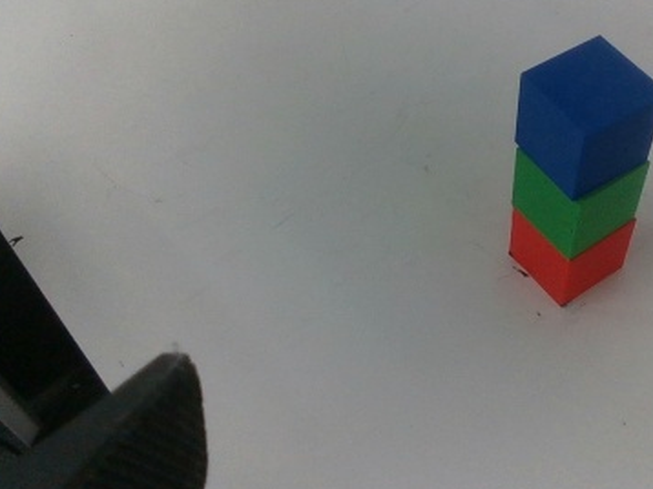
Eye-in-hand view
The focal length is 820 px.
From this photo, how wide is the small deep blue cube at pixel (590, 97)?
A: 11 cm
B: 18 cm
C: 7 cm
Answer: C
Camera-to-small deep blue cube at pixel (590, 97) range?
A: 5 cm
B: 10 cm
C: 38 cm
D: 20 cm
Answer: C
